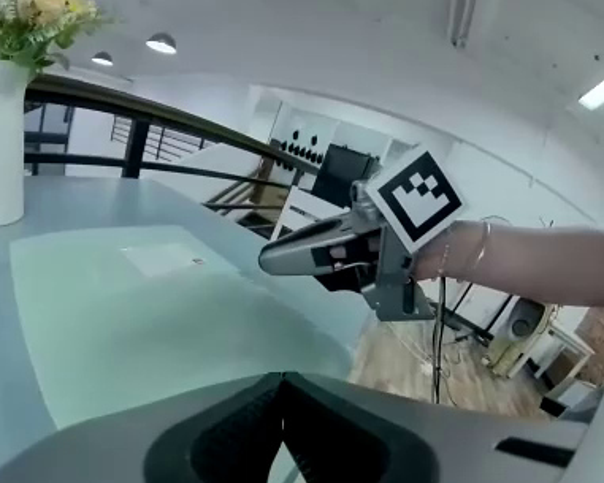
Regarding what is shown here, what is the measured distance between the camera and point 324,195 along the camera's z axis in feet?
5.973

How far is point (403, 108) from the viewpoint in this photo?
284.7 cm

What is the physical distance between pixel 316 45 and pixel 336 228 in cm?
396.9

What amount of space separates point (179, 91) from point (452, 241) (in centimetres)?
566.6

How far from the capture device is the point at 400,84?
2788 mm

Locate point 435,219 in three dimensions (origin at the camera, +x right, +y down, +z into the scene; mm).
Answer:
(101, -17, 171)

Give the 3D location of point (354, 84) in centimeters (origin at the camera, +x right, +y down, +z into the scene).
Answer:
(74.7, -215.7, 298.4)

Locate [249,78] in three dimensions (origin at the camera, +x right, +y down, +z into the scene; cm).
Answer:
(-79.8, -267.6, 344.2)

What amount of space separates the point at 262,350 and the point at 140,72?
255.60 inches

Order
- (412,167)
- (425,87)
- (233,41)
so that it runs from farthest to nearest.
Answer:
(233,41) → (425,87) → (412,167)

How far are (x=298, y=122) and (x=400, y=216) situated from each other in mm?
5530

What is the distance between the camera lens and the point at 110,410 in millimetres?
109

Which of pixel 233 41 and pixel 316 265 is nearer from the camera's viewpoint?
pixel 316 265

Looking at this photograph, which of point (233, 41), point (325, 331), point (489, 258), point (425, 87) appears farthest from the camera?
point (233, 41)

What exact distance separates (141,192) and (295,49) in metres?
3.736

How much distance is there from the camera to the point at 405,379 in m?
1.446

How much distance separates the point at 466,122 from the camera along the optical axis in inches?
101.87

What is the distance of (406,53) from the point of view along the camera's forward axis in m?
2.669

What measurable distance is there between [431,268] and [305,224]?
1.165m

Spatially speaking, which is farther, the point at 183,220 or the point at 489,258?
the point at 183,220

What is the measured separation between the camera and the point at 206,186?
9.741 ft

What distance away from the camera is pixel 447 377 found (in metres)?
1.676

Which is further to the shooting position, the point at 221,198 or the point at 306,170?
the point at 221,198
